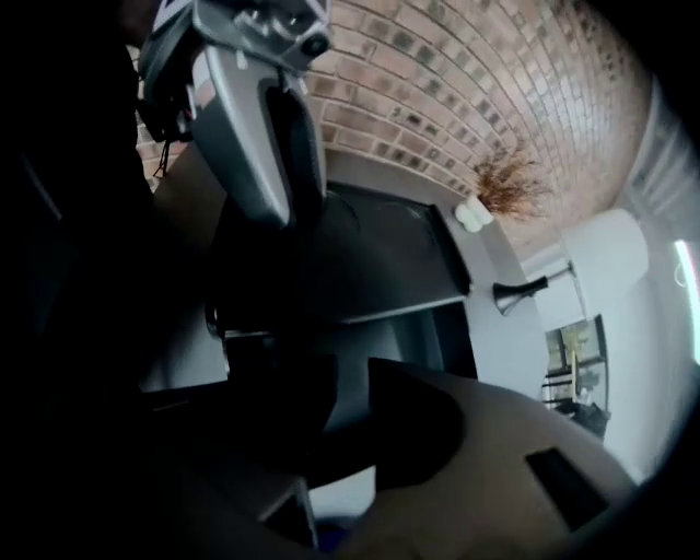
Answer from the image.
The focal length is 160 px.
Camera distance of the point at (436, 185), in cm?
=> 48.0
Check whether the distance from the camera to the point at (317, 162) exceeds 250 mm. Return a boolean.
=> false
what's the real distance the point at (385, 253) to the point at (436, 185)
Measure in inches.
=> 20.1
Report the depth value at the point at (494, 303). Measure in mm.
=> 336
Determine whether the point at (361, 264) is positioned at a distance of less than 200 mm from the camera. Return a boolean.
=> true
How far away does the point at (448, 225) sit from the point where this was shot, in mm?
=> 386
